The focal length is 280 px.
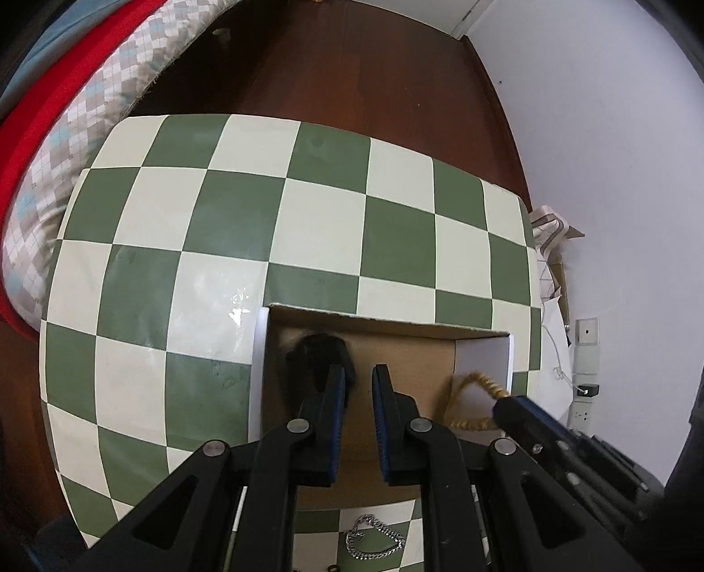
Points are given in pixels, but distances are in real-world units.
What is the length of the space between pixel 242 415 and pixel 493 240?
314 millimetres

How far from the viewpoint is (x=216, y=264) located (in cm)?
20.0

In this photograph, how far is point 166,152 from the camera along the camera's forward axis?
200mm

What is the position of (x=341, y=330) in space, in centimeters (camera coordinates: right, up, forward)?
(-0.8, -3.5, 21.2)

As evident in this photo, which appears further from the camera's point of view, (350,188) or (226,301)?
(350,188)

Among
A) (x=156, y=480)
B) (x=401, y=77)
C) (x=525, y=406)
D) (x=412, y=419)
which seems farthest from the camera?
(x=401, y=77)

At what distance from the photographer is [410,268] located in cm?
24.9

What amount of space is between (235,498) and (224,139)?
0.906 ft

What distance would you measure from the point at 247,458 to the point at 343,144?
0.896 feet

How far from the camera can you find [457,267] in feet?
0.87

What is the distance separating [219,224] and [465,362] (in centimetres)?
24.5

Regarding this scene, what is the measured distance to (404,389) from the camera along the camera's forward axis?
224mm

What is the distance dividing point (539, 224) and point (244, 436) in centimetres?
73.9

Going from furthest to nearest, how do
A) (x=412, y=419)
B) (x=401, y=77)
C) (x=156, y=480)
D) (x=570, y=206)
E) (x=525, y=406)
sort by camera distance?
1. (x=401, y=77)
2. (x=570, y=206)
3. (x=156, y=480)
4. (x=525, y=406)
5. (x=412, y=419)

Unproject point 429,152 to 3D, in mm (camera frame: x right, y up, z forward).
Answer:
(280, 491, 898)

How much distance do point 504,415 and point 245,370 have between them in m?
0.18

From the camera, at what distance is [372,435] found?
20.7 centimetres

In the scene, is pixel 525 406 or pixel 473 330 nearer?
pixel 525 406

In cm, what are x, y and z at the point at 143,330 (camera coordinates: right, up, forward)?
(-16.6, -3.3, 17.1)

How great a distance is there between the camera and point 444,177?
28.6 centimetres

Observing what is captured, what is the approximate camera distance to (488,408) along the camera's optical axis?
187 millimetres

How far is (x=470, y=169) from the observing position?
3.137 feet
